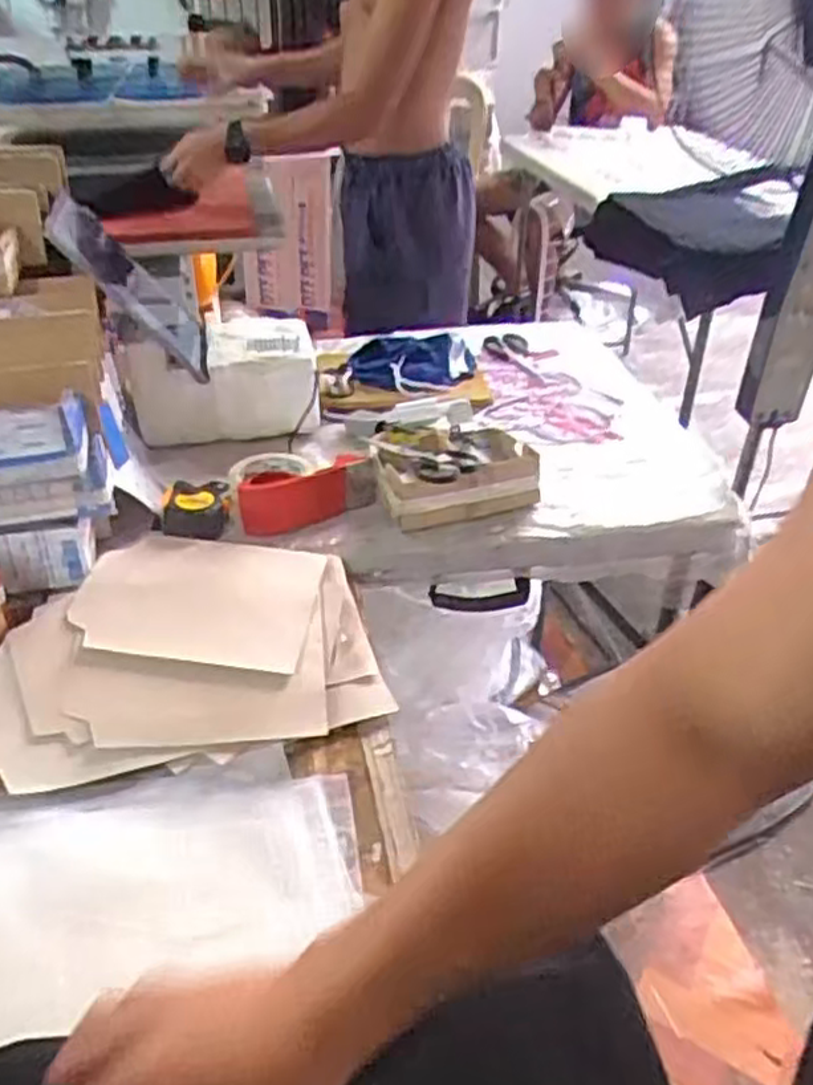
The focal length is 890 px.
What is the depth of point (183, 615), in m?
0.867
